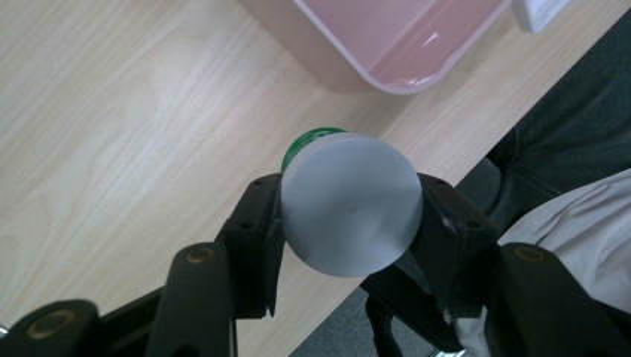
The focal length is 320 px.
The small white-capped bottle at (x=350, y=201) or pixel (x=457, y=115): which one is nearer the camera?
The small white-capped bottle at (x=350, y=201)
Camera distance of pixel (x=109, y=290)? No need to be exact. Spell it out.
Twenty-seven centimetres
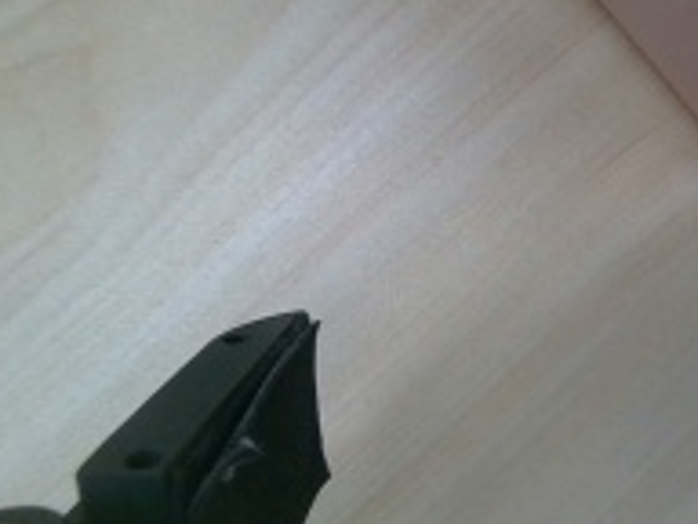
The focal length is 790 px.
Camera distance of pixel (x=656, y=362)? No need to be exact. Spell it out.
Seventeen centimetres
